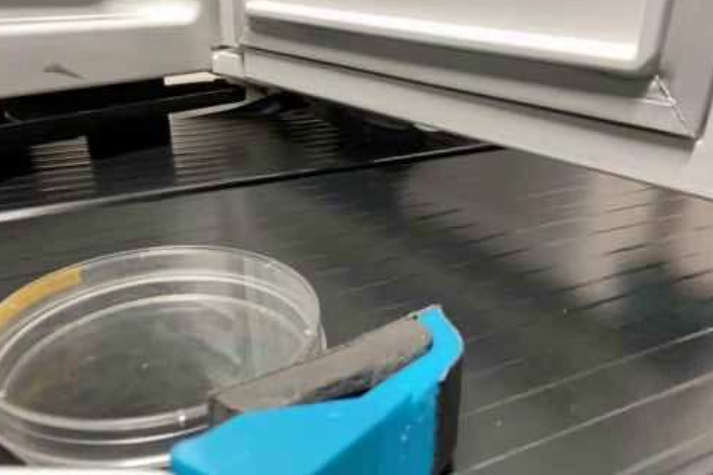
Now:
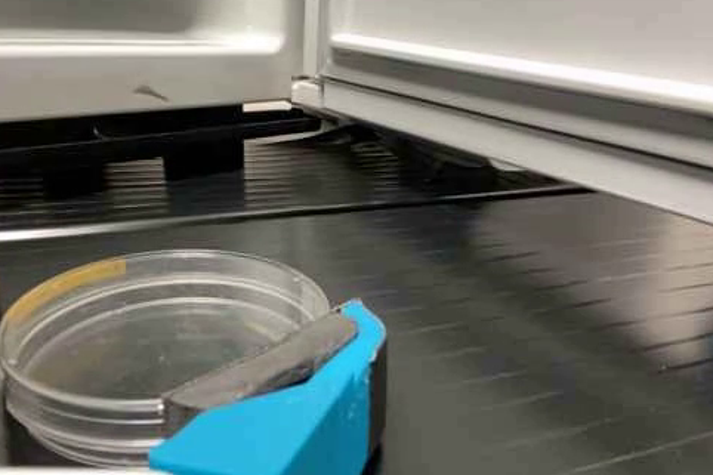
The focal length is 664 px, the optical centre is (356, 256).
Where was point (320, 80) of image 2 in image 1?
[240, 49]
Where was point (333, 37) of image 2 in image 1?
[248, 5]
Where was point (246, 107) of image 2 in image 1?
[167, 80]
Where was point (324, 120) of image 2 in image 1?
[249, 89]
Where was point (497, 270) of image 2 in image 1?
[418, 228]
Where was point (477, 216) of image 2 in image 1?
[404, 178]
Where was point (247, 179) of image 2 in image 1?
[176, 154]
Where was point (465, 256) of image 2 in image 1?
[393, 217]
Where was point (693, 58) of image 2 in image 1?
[581, 14]
